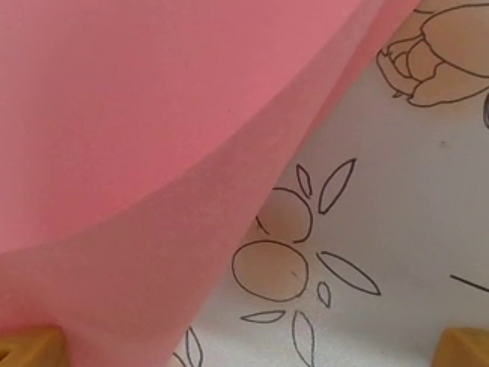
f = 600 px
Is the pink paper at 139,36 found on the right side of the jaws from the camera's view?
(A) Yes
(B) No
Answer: (B)
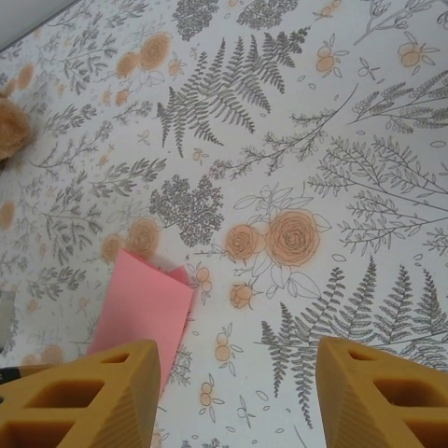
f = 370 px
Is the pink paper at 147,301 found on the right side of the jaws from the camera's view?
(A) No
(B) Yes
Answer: (A)
